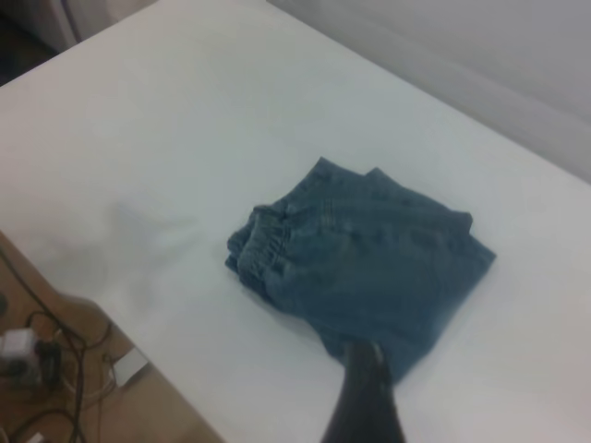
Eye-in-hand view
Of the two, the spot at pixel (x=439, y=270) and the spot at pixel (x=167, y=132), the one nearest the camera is the spot at pixel (x=439, y=270).
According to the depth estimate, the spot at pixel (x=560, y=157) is 32 inches from the camera.
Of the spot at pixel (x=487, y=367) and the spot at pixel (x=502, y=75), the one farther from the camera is the spot at pixel (x=502, y=75).
